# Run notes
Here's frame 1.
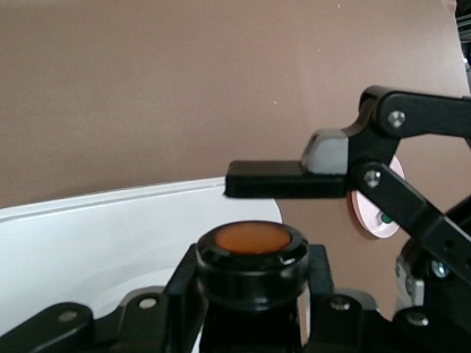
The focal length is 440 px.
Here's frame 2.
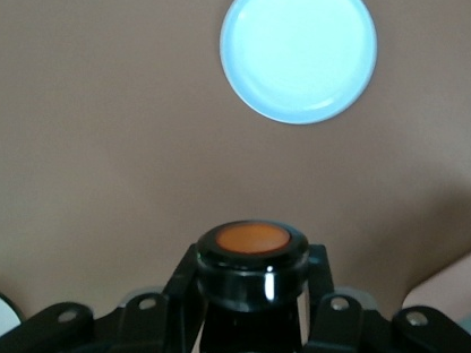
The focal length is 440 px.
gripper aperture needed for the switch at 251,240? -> around 3.2 cm
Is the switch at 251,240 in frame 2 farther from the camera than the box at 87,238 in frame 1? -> no
